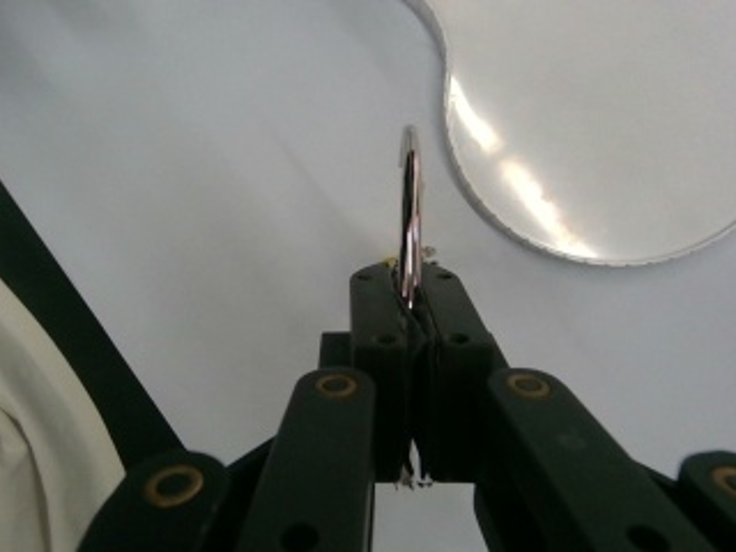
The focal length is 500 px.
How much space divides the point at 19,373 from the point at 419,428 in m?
0.379

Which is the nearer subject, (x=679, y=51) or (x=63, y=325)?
(x=679, y=51)

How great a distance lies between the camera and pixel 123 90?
28.8 centimetres

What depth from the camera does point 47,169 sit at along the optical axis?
0.970 ft

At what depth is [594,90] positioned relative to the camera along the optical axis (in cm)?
24.7

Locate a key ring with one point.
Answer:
(408, 217)

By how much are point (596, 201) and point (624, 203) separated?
13 mm

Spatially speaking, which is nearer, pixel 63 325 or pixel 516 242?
pixel 516 242

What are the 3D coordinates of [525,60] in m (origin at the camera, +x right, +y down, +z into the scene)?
(0.079, -0.108, 0.250)

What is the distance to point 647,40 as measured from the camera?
0.246 m

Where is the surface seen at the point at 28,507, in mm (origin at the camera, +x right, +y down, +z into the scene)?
(-233, 159, 336)

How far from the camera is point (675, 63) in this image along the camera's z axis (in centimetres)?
24.4

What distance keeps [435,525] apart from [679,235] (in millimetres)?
195

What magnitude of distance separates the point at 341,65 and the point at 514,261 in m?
0.141

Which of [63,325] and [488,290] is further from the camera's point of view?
[63,325]

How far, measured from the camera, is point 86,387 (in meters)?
0.363

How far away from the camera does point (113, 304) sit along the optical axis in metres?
0.293

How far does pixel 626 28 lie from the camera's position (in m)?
0.246
